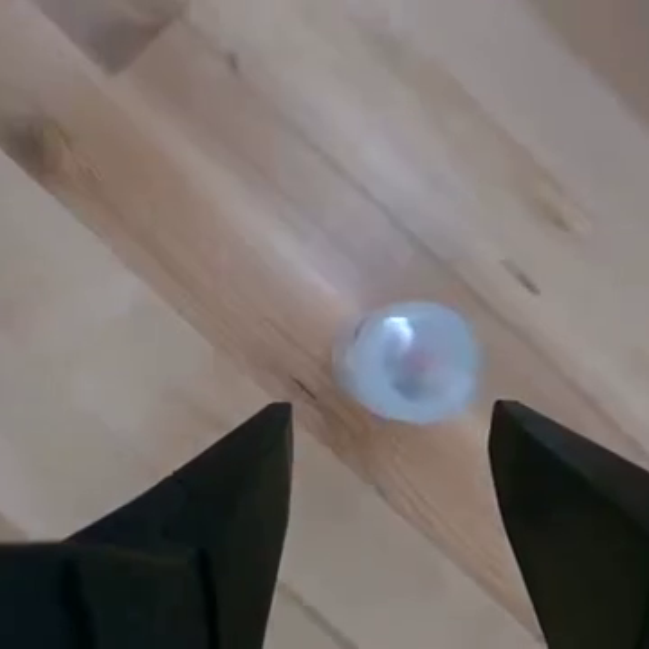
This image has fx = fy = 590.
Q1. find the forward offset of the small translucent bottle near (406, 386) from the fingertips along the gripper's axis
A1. 39 mm

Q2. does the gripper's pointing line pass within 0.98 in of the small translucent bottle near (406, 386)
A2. yes

